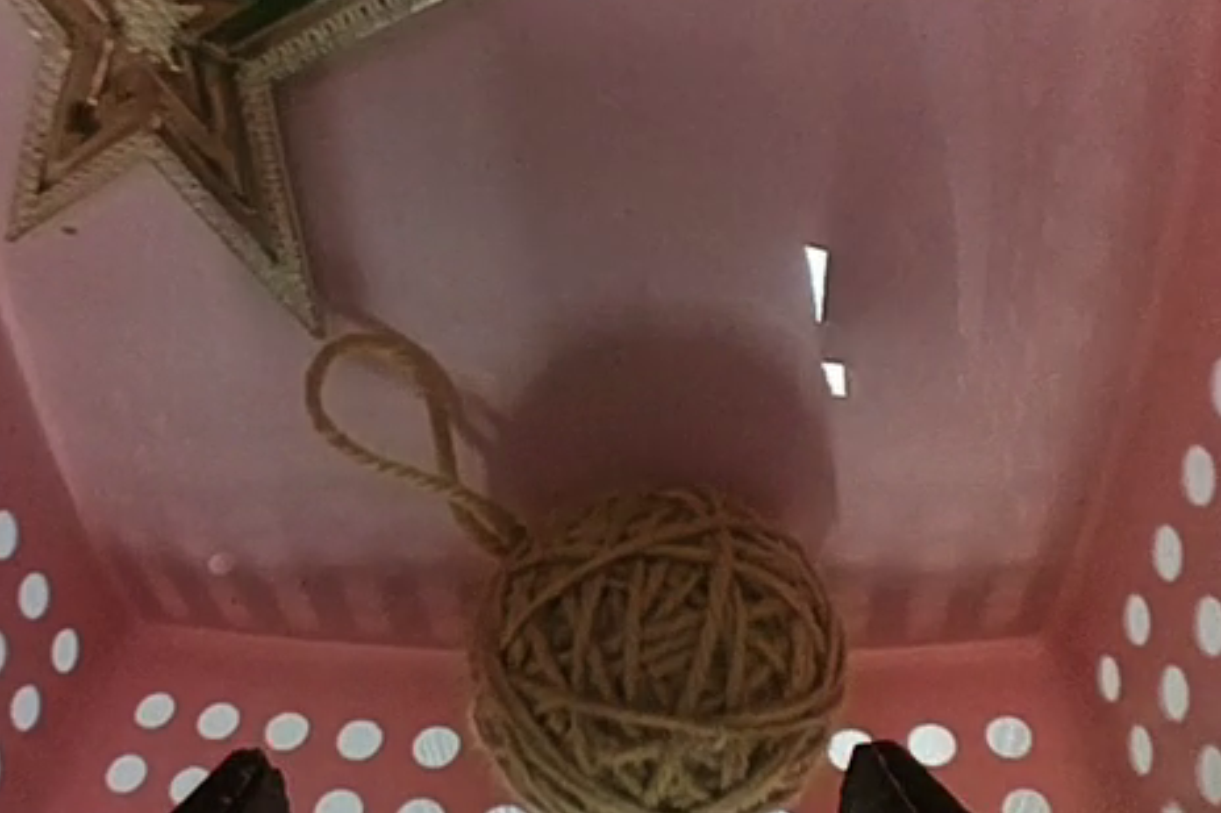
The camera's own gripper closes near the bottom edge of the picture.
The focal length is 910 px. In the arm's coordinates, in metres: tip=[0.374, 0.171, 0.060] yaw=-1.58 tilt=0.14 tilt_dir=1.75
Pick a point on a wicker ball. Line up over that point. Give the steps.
Wicker ball: at (656, 640)
Where the gripper would land: (579, 718)
Error right in the picture ≈ 0.009 m
Error up in the picture ≈ 0.008 m
Picture right, in the arm's axes = (cos(yaw), sin(yaw)) = (cos(-1.58), sin(-1.58)) = (-0.009, -1.000)
Picture up, in the arm's axes = (-sin(yaw), cos(yaw)) = (1.000, -0.009)
Move = error right × picture right + error up × picture up = 0.009 × (-0.009, -1.000) + 0.008 × (1.000, -0.009) = (0.008, -0.009) m
Goal = tip + move = (0.374, 0.171) + (0.008, -0.009) = (0.382, 0.162) m
Length of the move = √(0.008² + (-0.009)²) = 0.012 m
Lined up before moving (within 0.02 m)? 0.012 < 0.02, so yes
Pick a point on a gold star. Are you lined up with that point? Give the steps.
Gold star: at (172, 11)
Where the gripper would land: (579, 718)
Error right in the picture ≈ -0.058 m
Error up in the picture ≈ 0.079 m
Picture right, in the arm's axes = (cos(yaw), sin(yaw)) = (cos(-1.58), sin(-1.58)) = (-0.009, -1.000)
Picture up, in the arm's axes = (-sin(yaw), cos(yaw)) = (1.000, -0.009)
Move = error right × picture right + error up × picture up = -0.058 × (-0.009, -1.000) + 0.079 × (1.000, -0.009) = (0.080, 0.057) m
Goal = tip + move = (0.374, 0.171) + (0.080, 0.057) = (0.454, 0.228) m
Length of the move = √(0.080² + 0.057²) = 0.098 m
Lined up (within 0.02 m)? 0.098 ≥ 0.02, so no
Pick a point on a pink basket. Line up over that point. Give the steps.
Pink basket: at (1177, 706)
Where the gripper would land: (579, 718)
Error right in the picture ≈ 0.088 m
Error up in the picture ≈ -0.008 m
Picture right, in the arm's axes = (cos(yaw), sin(yaw)) = (cos(-1.58), sin(-1.58)) = (-0.009, -1.000)
Picture up, in the arm's axes = (-sin(yaw), cos(yaw)) = (1.000, -0.009)
Move = error right × picture right + error up × picture up = 0.088 × (-0.009, -1.000) + (-0.008) × (1.000, -0.009) = (-0.009, -0.088) m
Goal = tip + move = (0.374, 0.171) + (-0.009, -0.088) = (0.365, 0.083) m
Length of the move = √((-0.009)² + (-0.088)²) = 0.088 m
Lined up before moving (within 0.02 m)? 0.088 ≥ 0.02, so no
